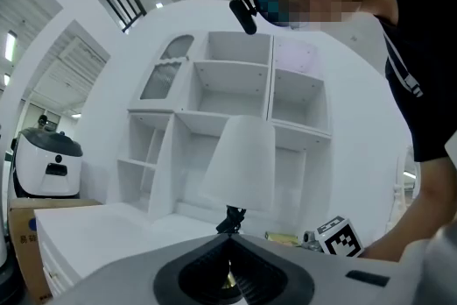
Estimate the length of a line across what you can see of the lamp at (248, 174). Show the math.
Real size ~ 12.3 cm
Opposite edges: (206, 174), (274, 174)
Size in the image = 274 - 206 = 68 px
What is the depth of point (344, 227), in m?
0.16
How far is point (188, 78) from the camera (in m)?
0.57
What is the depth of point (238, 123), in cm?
24.0
